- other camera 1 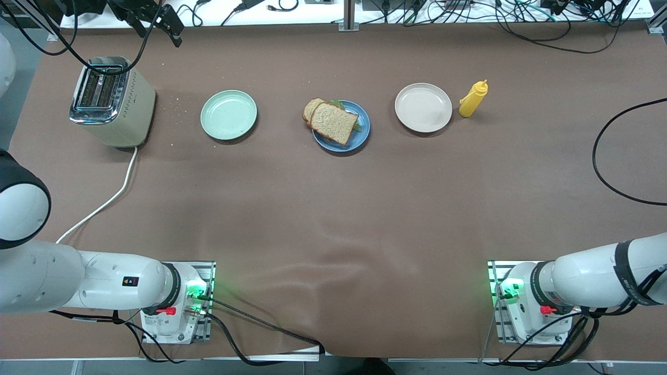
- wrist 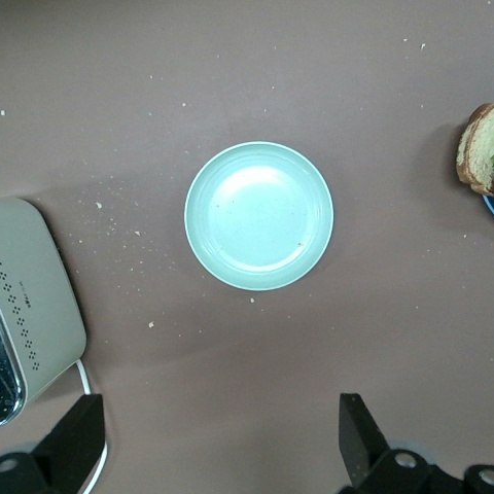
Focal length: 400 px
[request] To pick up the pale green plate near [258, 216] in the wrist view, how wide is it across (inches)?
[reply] 8
